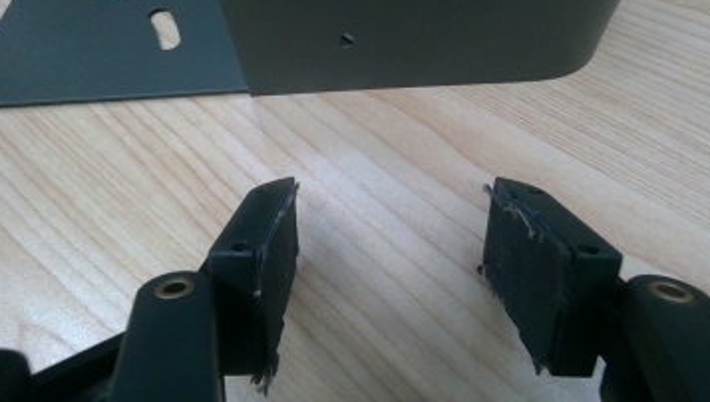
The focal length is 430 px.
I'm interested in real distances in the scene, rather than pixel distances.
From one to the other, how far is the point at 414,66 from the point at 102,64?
0.109 m

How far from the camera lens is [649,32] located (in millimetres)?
150

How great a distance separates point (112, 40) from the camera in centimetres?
15.6

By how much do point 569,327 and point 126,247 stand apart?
10.6 centimetres

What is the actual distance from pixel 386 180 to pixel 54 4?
154mm

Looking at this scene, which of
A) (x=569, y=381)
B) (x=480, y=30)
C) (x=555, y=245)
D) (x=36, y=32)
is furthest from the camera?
(x=36, y=32)

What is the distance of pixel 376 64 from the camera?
0.131 metres

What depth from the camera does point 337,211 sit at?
118 millimetres

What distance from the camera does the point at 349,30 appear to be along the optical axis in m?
0.120

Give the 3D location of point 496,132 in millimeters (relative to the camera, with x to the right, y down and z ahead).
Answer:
(43, -21, 130)

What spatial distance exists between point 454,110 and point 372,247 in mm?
53

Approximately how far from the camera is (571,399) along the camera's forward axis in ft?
0.307

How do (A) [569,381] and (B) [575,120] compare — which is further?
(B) [575,120]

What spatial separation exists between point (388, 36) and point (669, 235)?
0.091 metres

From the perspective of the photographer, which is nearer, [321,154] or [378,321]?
[378,321]

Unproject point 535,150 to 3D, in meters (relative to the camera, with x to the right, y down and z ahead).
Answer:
(0.053, -0.015, 0.127)

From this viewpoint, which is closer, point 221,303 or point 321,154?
point 221,303

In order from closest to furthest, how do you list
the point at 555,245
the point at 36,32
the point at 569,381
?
the point at 555,245 → the point at 569,381 → the point at 36,32

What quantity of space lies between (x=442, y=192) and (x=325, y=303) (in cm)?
4.4

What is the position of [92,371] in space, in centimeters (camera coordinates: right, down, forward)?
(-3.9, 2.5, 6.3)

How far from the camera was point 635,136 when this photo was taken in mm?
128

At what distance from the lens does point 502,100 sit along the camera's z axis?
0.137m

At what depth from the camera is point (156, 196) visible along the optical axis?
123 millimetres
